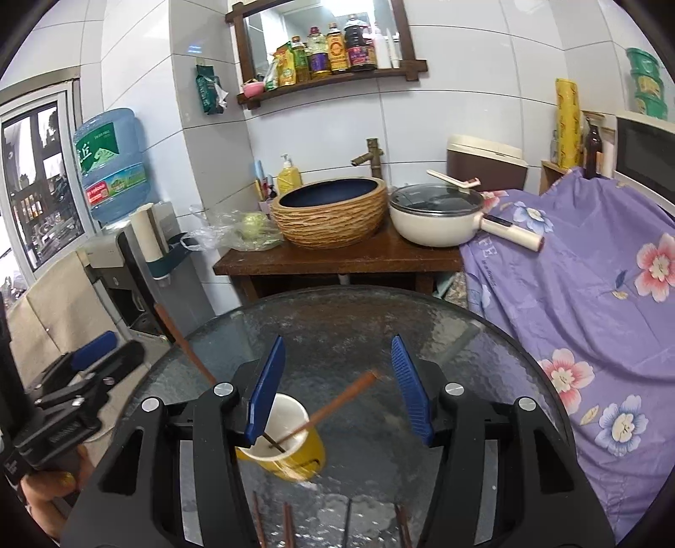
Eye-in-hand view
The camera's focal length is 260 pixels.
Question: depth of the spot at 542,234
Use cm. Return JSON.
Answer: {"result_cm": 49.1}

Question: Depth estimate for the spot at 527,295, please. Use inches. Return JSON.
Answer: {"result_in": 20.4}

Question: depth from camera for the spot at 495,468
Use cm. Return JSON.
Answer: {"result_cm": 20.9}

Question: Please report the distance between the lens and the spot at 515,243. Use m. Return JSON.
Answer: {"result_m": 0.548}

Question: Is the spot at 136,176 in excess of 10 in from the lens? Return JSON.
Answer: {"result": true}

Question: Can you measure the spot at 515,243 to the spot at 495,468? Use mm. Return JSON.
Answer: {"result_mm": 531}

